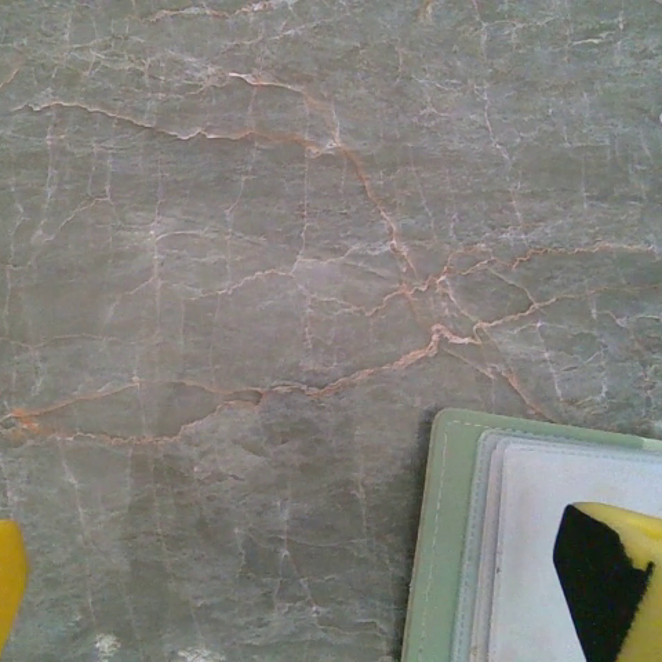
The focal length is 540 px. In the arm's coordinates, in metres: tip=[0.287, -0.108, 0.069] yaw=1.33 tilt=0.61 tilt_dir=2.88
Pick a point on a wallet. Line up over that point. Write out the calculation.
Wallet: pixel (447, 550)
Where the gripper would land: (288, 488)
Error right in the picture ≈ 0.042 m
Error up in the picture ≈ -0.016 m
Picture right, in the arm's axes = (cos(yaw), sin(yaw)) = (cos(1.33), sin(1.33)) = (0.238, 0.971)
Picture up, in the arm's axes = (-sin(yaw), cos(yaw)) = (-0.971, 0.238)
Move = error right × picture right + error up × picture up = 0.042 × (0.238, 0.971) + (-0.016) × (-0.971, 0.238) = (0.026, 0.037) m
Target = tip + move = (0.287, -0.108) + (0.026, 0.037) = (0.313, -0.071) m
Distance to move = √(0.026² + 0.037²) = 0.045 m
Lined up already (within 0.02 m)? 0.045 ≥ 0.02, so no
